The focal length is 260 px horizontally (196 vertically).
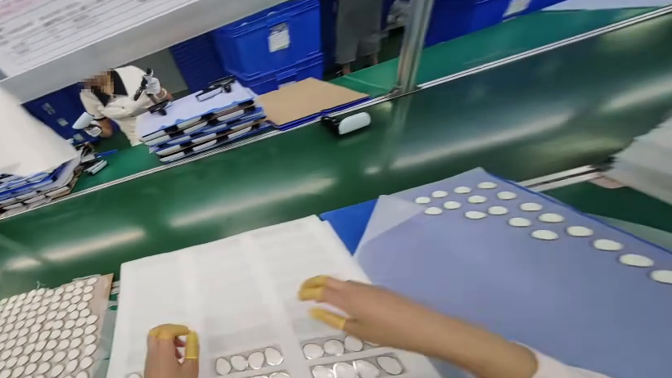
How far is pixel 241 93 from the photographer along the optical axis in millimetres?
1005

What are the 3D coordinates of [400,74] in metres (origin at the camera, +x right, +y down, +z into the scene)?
(0.189, -0.520, 1.134)

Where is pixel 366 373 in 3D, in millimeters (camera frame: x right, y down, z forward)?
(41, 338, 392)

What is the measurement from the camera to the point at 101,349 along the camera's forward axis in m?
0.347

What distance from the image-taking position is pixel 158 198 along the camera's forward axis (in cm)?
116.9

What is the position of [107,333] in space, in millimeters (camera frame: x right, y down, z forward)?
(-434, 404, 369)

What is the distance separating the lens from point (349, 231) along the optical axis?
609 millimetres

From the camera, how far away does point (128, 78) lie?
38.20 inches

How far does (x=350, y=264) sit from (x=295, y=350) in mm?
210

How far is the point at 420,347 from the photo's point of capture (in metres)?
0.279

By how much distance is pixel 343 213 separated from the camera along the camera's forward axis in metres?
0.676

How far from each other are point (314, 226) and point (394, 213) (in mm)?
154

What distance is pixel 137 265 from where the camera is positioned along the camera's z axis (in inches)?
17.98

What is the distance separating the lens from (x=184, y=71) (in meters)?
3.295
